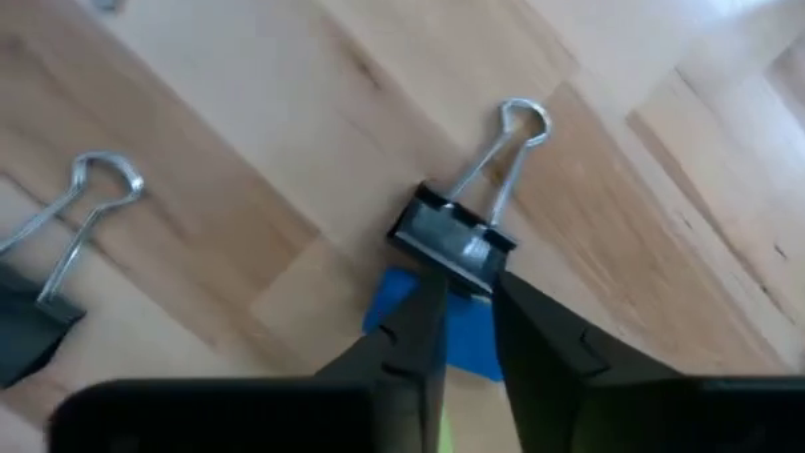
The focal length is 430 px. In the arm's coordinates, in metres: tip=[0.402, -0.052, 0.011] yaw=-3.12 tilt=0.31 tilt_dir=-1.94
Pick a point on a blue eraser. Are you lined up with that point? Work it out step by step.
Blue eraser: at (473, 339)
Spot straight below the gripper: (465, 276)
Error right in the picture: about 0.003 m
Error up in the picture: about -0.017 m
Picture right, in the arm's axes = (cos(yaw), sin(yaw)) = (cos(-3.12), sin(-3.12)) = (-1.000, -0.022)
Picture up, in the arm's axes = (-sin(yaw), cos(yaw)) = (0.022, -1.000)
Move = error right * picture right + error up * picture up = 0.003 * (-1.000, -0.022) + (-0.017) * (0.022, -1.000) = (-0.003, 0.017) m
Target = tip + move = (0.402, -0.052) + (-0.003, 0.017) = (0.399, -0.035) m
Length of the move = sqrt((-0.003)^2 + 0.017^2) = 0.017 m
Lined up (within 0.02 m)? 0.017 < 0.02, so yes
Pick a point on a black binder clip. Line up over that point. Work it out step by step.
Black binder clip: at (453, 235)
Spot straight below the gripper: (465, 276)
Error right in the picture: about -0.003 m
Error up in the picture: about 0.012 m
Picture right, in the arm's axes = (cos(yaw), sin(yaw)) = (cos(-3.12), sin(-3.12)) = (-1.000, -0.022)
Picture up, in the arm's axes = (-sin(yaw), cos(yaw)) = (0.022, -1.000)
Move = error right * picture right + error up * picture up = -0.003 * (-1.000, -0.022) + 0.012 * (0.022, -1.000) = (0.003, -0.012) m
Target = tip + move = (0.402, -0.052) + (0.003, -0.012) = (0.405, -0.064) m
Length of the move = sqrt(0.003^2 + (-0.012)^2) = 0.012 m
Lined up already (within 0.02 m)? 0.012 < 0.02, so yes
